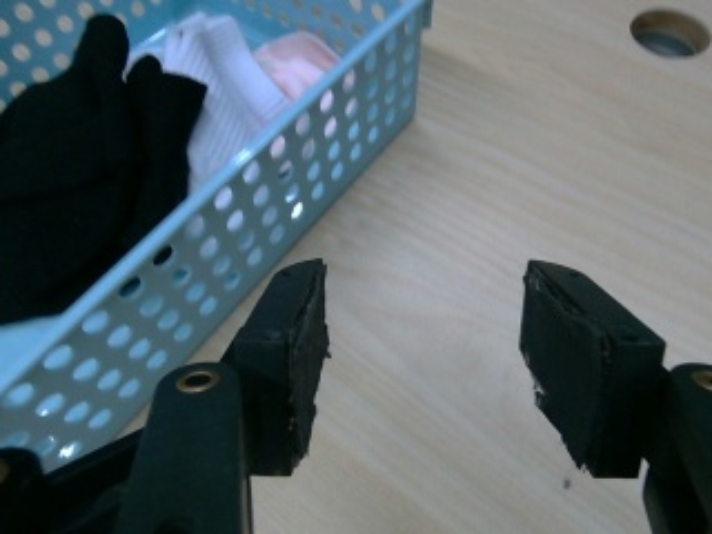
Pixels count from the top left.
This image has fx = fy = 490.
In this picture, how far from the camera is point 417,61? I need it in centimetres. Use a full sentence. The z-distance from the camera to point 417,61 is 24.0 centimetres.
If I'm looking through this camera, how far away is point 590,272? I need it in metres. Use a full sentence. Along the camera's viewing axis, point 590,272 is 0.230 metres out.
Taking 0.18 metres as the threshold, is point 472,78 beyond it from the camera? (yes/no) yes
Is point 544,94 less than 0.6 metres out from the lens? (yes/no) yes
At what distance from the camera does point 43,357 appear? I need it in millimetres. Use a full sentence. The depth of point 43,357 is 146 millimetres.
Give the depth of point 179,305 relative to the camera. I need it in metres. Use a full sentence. Point 179,305 appears at a camera distance of 0.194 metres.
